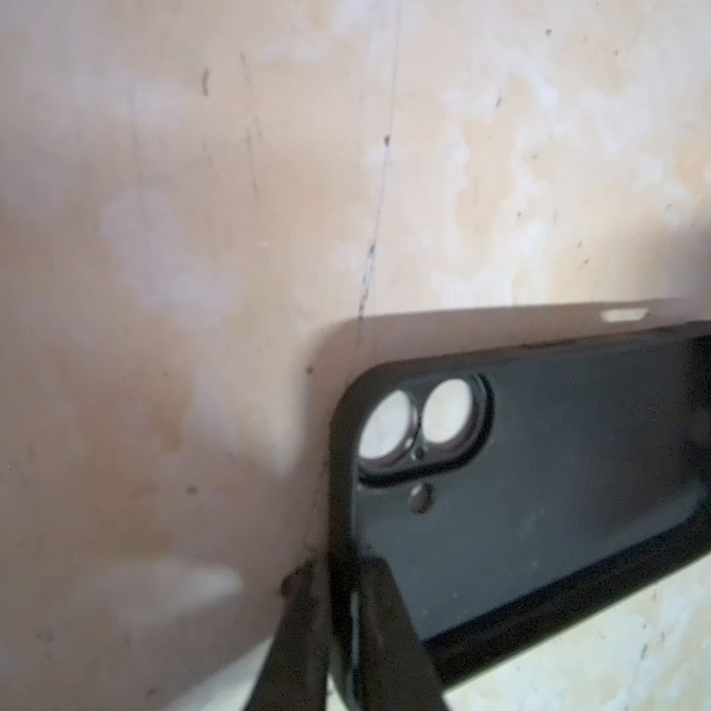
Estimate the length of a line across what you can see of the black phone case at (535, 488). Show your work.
True size ≈ 7.4 cm
Endpoints: (517, 347), (555, 632)
Size in the image = √((555 - 517)² + (632 - 347)²) = 288 px
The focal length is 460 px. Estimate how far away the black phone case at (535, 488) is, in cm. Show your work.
Distance = focal length · true size / size in the image = 460 · 7.4 / 288 = 11.8 cm
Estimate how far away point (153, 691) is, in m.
0.086
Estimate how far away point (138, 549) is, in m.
0.081
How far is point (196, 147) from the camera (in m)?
0.078
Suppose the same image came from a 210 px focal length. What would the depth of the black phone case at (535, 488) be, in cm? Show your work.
Distance = focal length · true size / size in the image = 210 · 7.4 / 288 = 5.4 cm
